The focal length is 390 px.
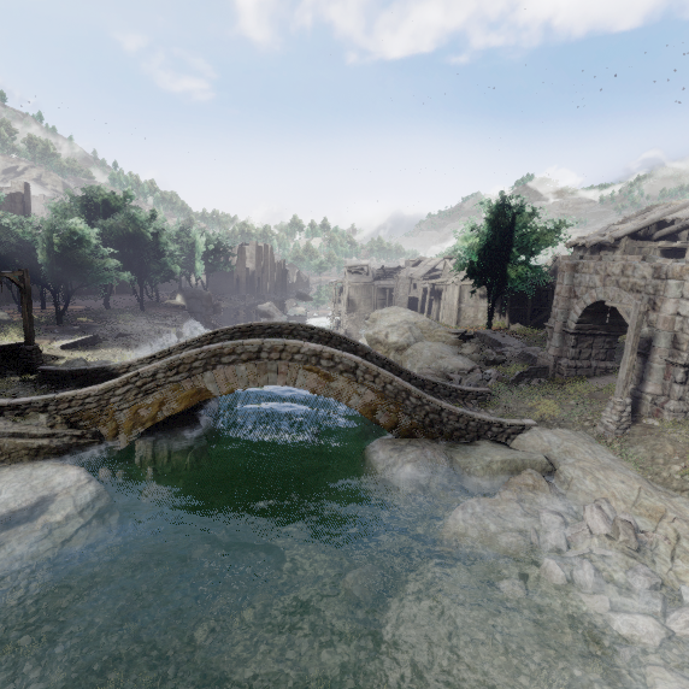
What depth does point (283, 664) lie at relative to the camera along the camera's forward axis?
311 inches

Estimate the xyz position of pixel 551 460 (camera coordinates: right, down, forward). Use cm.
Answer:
(721, 404, 1345)

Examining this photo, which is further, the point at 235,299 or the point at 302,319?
the point at 235,299

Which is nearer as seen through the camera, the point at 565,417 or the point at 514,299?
the point at 565,417

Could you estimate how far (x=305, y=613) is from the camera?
353 inches

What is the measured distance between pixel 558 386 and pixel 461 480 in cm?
916

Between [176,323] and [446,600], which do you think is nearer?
[446,600]

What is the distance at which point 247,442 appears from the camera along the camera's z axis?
16949 millimetres

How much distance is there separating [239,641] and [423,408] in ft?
29.6

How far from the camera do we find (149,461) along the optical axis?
44.4 ft

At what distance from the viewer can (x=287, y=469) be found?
14966mm

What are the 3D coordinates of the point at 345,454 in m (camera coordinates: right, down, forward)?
(0.05, 4.51, 16.01)

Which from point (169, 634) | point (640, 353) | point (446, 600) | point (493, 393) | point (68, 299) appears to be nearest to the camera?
point (169, 634)

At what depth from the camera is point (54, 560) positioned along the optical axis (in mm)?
9928

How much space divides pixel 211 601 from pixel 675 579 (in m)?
10.5

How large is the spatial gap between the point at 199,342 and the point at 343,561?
35.4 feet

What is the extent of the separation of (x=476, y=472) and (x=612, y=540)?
3.85 m

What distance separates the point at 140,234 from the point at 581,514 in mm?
43097

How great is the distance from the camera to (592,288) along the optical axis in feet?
59.3

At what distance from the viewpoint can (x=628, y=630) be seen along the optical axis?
7.76 meters

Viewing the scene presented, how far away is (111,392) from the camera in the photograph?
13.3 meters

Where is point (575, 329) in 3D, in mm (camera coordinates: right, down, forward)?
(11578, -767, 19070)

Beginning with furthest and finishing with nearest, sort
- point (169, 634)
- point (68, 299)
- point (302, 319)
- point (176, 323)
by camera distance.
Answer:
point (302, 319) → point (176, 323) → point (68, 299) → point (169, 634)
